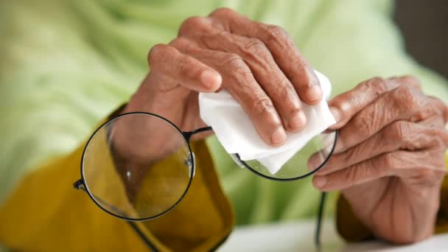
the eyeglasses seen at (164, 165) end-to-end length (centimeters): 13.7
